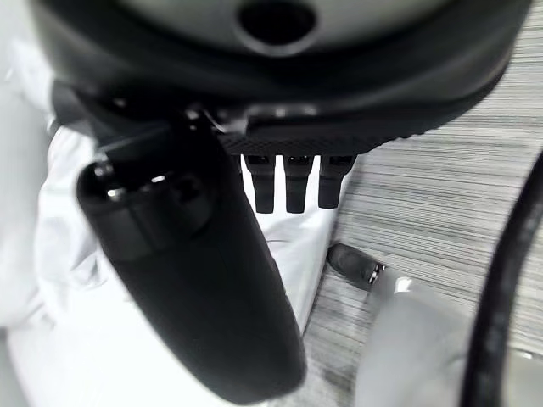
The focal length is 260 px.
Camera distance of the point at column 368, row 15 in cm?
3.6 centimetres

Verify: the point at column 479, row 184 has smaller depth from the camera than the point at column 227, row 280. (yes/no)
no

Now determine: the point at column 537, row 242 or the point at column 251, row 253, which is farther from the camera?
the point at column 537, row 242

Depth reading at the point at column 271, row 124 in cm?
5.9 centimetres

